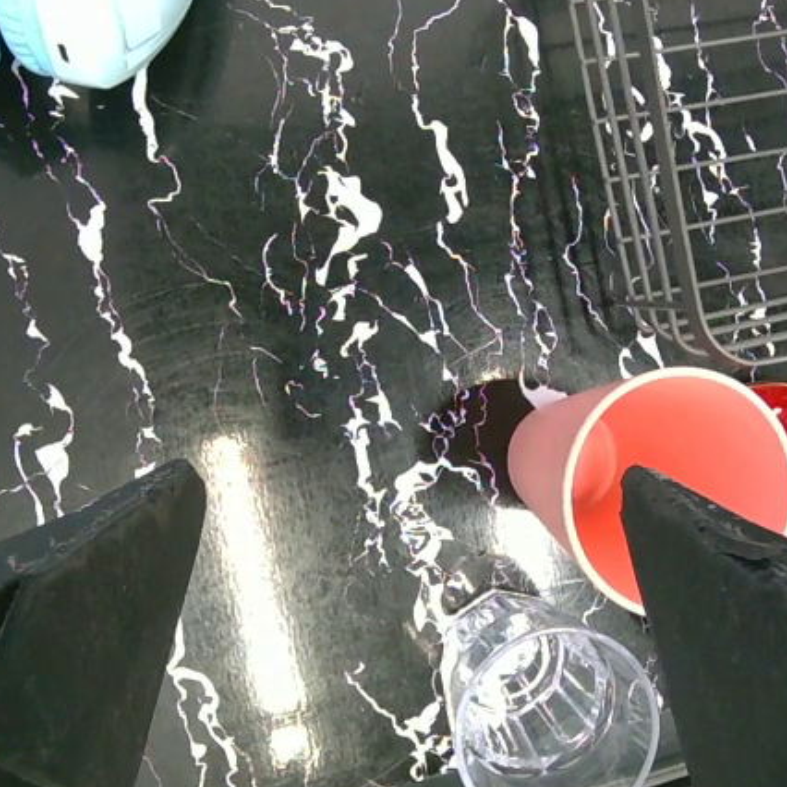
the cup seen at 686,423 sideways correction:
Right by 10.7cm.
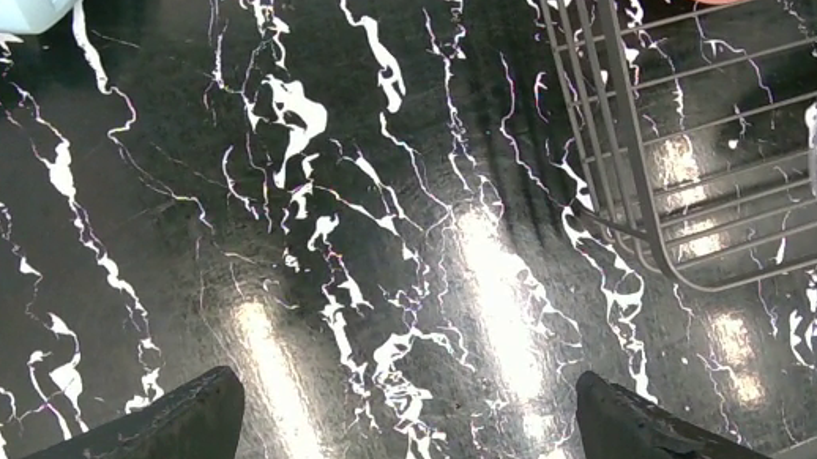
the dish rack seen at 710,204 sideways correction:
Right by 17.5cm.
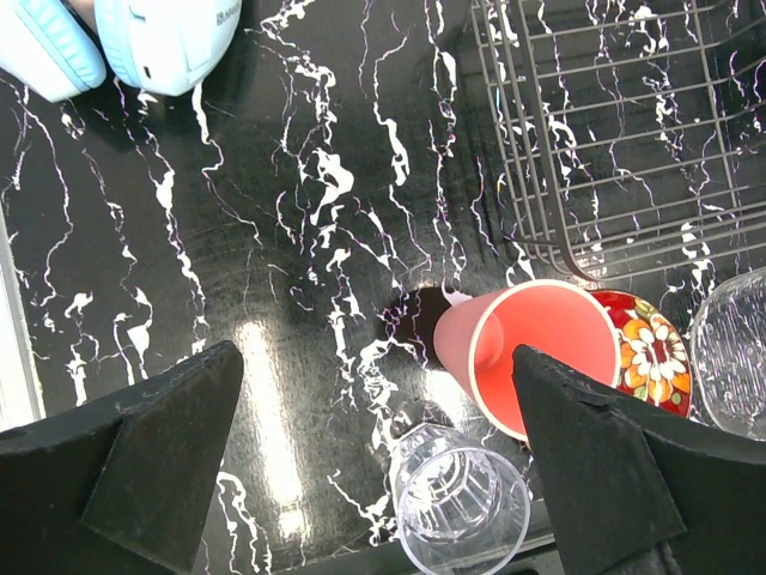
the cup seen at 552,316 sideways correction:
Right by 10.5cm.
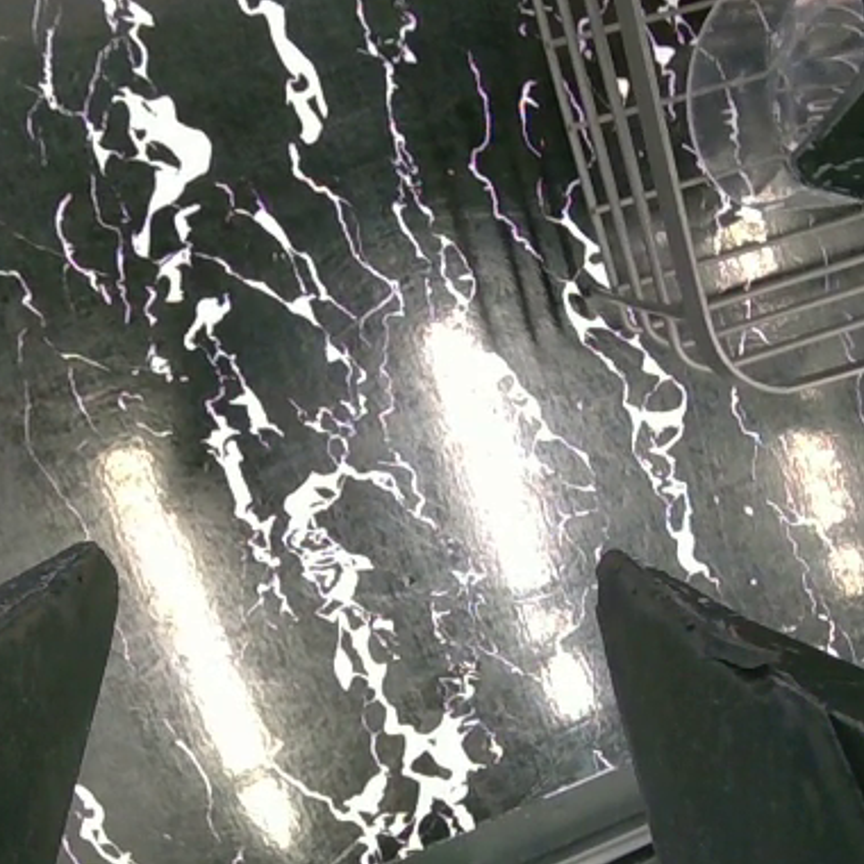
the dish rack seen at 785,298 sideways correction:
Right by 16.8cm.
